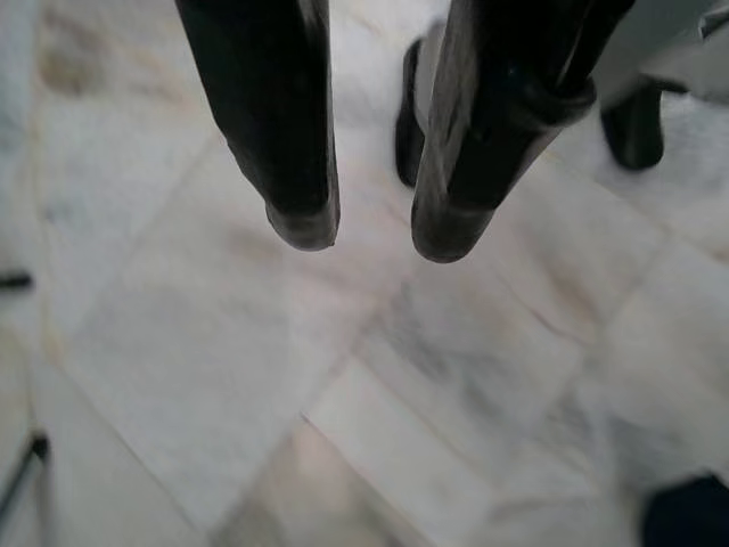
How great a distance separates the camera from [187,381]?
0.607 meters

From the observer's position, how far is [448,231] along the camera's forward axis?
85mm

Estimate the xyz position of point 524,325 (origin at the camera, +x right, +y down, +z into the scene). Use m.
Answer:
(0.207, 0.057, 0.589)

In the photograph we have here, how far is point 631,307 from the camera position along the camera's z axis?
1.924 feet

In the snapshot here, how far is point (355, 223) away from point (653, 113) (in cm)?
39.8

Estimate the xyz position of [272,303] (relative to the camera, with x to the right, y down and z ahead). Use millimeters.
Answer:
(-121, 29, 593)

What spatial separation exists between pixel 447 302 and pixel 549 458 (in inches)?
9.88

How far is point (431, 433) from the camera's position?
1.950 ft

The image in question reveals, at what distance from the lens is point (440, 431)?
23.39 inches

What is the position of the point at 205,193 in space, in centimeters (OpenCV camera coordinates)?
(-20.7, -11.4, 58.4)

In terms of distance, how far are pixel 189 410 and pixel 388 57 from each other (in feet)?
1.726

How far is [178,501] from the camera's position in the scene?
616mm

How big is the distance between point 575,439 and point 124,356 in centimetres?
61.5

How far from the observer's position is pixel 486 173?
66 millimetres

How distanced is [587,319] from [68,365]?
2.291ft

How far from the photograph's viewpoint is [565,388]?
0.593 metres

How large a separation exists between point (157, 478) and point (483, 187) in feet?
2.253

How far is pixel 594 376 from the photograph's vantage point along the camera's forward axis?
1.944ft
